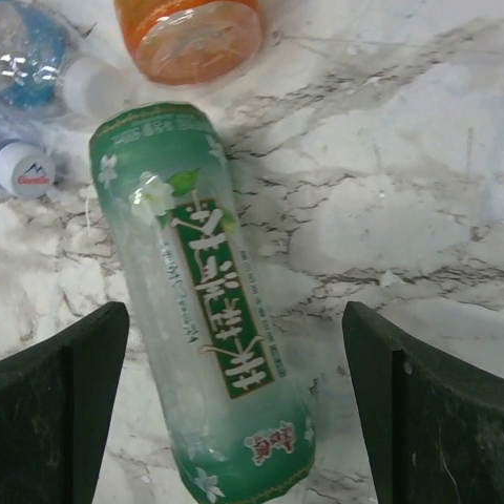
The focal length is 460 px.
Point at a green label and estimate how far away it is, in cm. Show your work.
Pixel: (235, 345)
Opposite edges: (187, 203), (248, 391)
Size in pixels = √((248 − 187)² + (391 − 203)²) = 198 px
Real size ≈ 8.2 cm
Depth = focal length × real size / size in pixels = 460 × 8.2 / 198 = 19.1 cm
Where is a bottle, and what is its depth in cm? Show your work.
Pixel: (192, 39)
Opposite edges: (125, 42), (260, 42)
Size in pixels = 260 − 125 = 135 px
Real size ≈ 6.4 cm
Depth = focal length × real size / size in pixels = 460 × 6.4 / 135 = 21.8 cm
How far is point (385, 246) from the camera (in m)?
0.210
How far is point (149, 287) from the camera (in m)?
0.192
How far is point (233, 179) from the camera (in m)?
0.245
